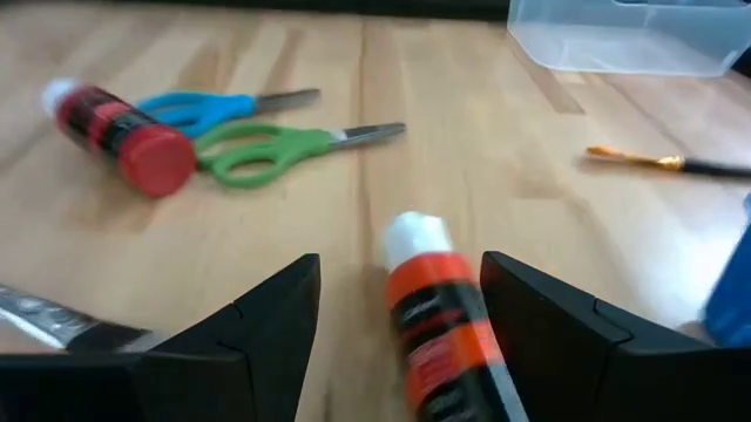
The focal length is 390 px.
A hand sweeping in sideways from the left side of the frame would come level with which one first, the handle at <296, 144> or the bottle at <147, 148>?
(A) the bottle
(B) the handle
A

Using pixel coordinates with the origin at the top-left corner, does the bottle at <147, 148> have a larger x value than the handle?
(A) yes
(B) no
B

